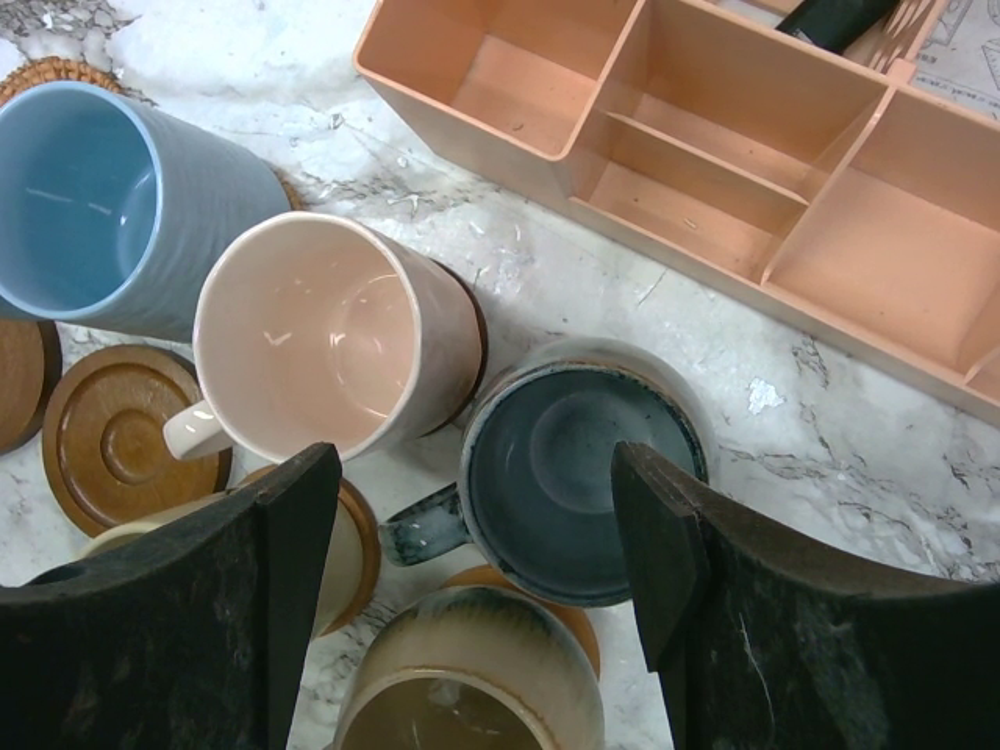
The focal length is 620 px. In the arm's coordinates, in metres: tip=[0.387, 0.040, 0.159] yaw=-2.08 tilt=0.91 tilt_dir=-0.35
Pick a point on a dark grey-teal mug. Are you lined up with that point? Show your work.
Dark grey-teal mug: pixel (528, 499)
Spot straight below the gripper: (529, 426)
Error right in the image ≈ -0.001 m
Error up in the image ≈ -0.028 m
Image right, in the arm's axes = (cos(yaw), sin(yaw)) = (cos(-2.08), sin(-2.08)) = (-0.487, -0.873)
Image up, in the arm's axes = (-sin(yaw), cos(yaw)) = (0.873, -0.487)
Move = error right · image right + error up · image up = -0.001 · (-0.487, -0.873) + (-0.028) · (0.873, -0.487) = (-0.024, 0.015) m
New position = tip + move = (0.387, 0.040) + (-0.024, 0.015) = (0.363, 0.055) m
Distance to move = √((-0.024)² + 0.015²) = 0.028 m
Lined up (within 0.02 m)? 0.028 ≥ 0.02, so no
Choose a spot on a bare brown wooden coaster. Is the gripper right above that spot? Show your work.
Bare brown wooden coaster: pixel (113, 472)
Spot straight below the gripper: (529, 426)
Error right in the image ≈ -0.232 m
Error up in the image ≈ -0.029 m
Image right, in the arm's axes = (cos(yaw), sin(yaw)) = (cos(-2.08), sin(-2.08)) = (-0.487, -0.873)
Image up, in the arm's axes = (-sin(yaw), cos(yaw)) = (0.873, -0.487)
Move = error right · image right + error up · image up = -0.232 · (-0.487, -0.873) + (-0.029) · (0.873, -0.487) = (0.088, 0.217) m
New position = tip + move = (0.387, 0.040) + (0.088, 0.217) = (0.475, 0.257) m
Distance to move = √(0.088² + 0.217²) = 0.234 m
Lined up (within 0.02 m)? 0.234 ≥ 0.02, so no
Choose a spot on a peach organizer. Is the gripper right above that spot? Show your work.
Peach organizer: pixel (778, 167)
Spot straight below the gripper: (529, 426)
Error right in the image ≈ 0.103 m
Error up in the image ≈ 0.108 m
Image right, in the arm's axes = (cos(yaw), sin(yaw)) = (cos(-2.08), sin(-2.08)) = (-0.487, -0.873)
Image up, in the arm's axes = (-sin(yaw), cos(yaw)) = (0.873, -0.487)
Move = error right · image right + error up · image up = 0.103 · (-0.487, -0.873) + 0.108 · (0.873, -0.487) = (0.044, -0.143) m
New position = tip + move = (0.387, 0.040) + (0.044, -0.143) = (0.431, -0.103) m
Distance to move = √(0.044² + (-0.143)²) = 0.150 m
Lined up (within 0.02 m)? 0.150 ≥ 0.02, so no
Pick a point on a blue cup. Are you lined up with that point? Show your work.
Blue cup: pixel (122, 199)
Spot straight below the gripper: (529, 426)
Error right in the image ≈ -0.208 m
Error up in the image ≈ 0.110 m
Image right, in the arm's axes = (cos(yaw), sin(yaw)) = (cos(-2.08), sin(-2.08)) = (-0.487, -0.873)
Image up, in the arm's axes = (-sin(yaw), cos(yaw)) = (0.873, -0.487)
Move = error right · image right + error up · image up = -0.208 · (-0.487, -0.873) + 0.110 · (0.873, -0.487) = (0.197, 0.128) m
New position = tip + move = (0.387, 0.040) + (0.197, 0.128) = (0.584, 0.168) m
Distance to move = √(0.197² + 0.128²) = 0.235 m
Lined up (within 0.02 m)? 0.235 ≥ 0.02, so no
